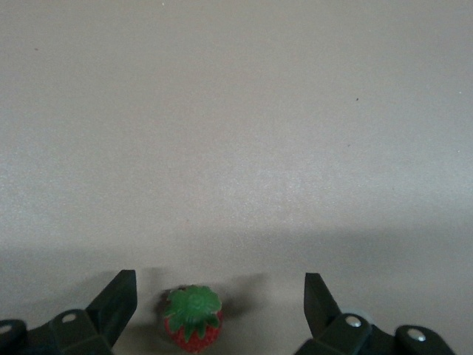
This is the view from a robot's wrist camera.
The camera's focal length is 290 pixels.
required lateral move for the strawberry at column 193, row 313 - left
